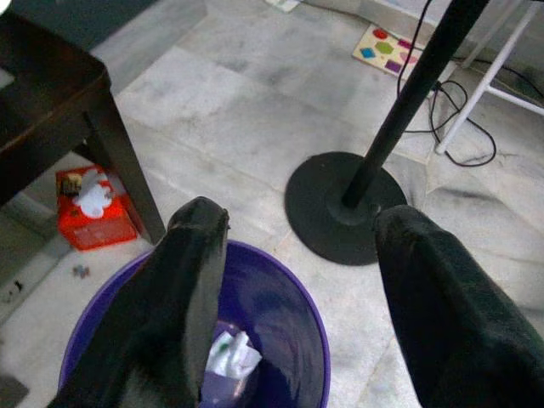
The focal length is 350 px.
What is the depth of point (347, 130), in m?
0.91
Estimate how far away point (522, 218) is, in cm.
84.3
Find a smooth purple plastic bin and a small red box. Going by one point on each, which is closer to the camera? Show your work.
Smooth purple plastic bin: pixel (265, 302), depth ≈ 50.9 cm
Small red box: pixel (93, 217), depth ≈ 60.6 cm
Comparison: 50.9 < 60.6
Answer: smooth purple plastic bin
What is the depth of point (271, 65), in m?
0.98
